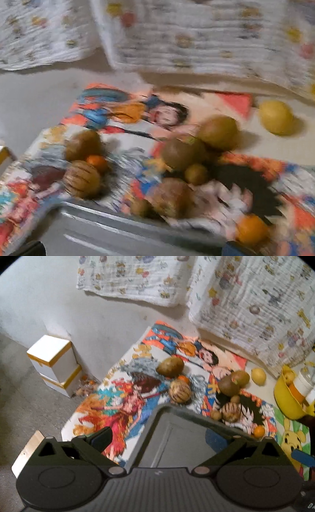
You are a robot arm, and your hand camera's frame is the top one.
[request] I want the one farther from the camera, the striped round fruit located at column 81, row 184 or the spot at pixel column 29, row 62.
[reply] The spot at pixel column 29, row 62
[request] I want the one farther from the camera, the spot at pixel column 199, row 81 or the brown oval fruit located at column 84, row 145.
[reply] The spot at pixel column 199, row 81
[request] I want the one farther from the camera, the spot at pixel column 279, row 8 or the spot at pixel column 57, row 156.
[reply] The spot at pixel column 57, row 156
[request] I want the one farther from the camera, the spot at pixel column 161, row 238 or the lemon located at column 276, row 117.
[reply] The lemon located at column 276, row 117
